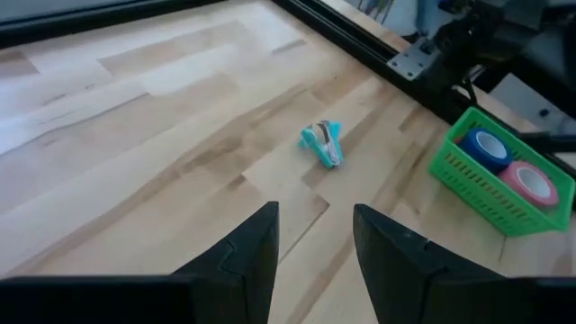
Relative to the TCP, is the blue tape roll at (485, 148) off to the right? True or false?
True
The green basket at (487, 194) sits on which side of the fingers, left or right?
It's right for the green basket at (487, 194).
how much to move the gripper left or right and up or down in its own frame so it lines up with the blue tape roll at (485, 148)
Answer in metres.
Move the gripper 0.244 m to the right and 0.053 m down.
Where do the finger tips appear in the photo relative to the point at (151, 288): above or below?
In the photo, the finger tips are above the point at (151, 288).
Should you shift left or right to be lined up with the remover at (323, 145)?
I'd say right.
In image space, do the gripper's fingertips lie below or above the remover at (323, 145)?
In the photo, the gripper's fingertips are below the remover at (323, 145).
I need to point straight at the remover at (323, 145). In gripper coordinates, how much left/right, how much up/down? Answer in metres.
To center the remover at (323, 145) on the tool axis, the gripper moves 0.027 m to the right and 0.038 m down.
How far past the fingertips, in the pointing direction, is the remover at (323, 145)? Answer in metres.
Roughly 0.227 m.
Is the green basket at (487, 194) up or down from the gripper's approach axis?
For pointing at the green basket at (487, 194), the required vertical shift in the gripper's own frame is down.
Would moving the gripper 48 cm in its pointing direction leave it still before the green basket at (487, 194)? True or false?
False
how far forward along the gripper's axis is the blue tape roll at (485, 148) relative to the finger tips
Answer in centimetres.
Roughly 26.8 cm.
